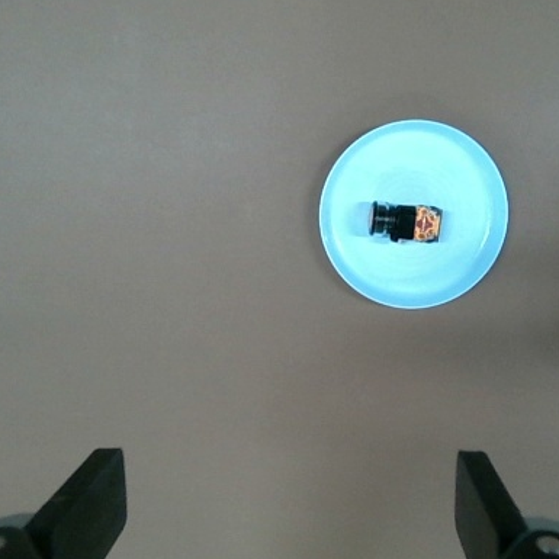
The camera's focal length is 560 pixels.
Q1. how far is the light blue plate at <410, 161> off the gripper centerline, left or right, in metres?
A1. Right 0.094 m

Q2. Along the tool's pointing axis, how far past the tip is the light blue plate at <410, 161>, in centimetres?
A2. Around 41.3 cm

